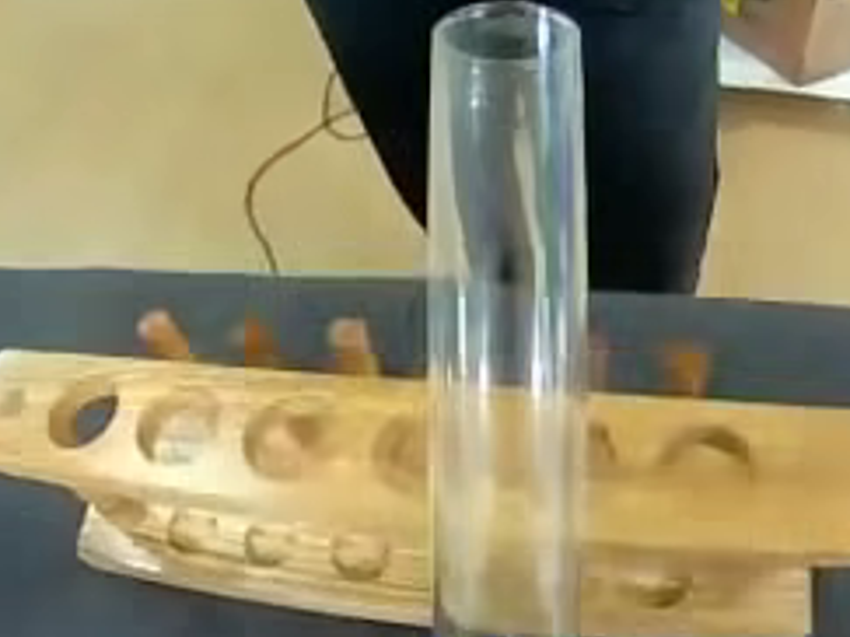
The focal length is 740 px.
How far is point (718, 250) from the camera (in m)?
1.288
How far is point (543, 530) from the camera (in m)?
0.100
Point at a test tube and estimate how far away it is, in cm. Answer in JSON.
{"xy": [505, 260], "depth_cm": 10.3}
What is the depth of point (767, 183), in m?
1.374
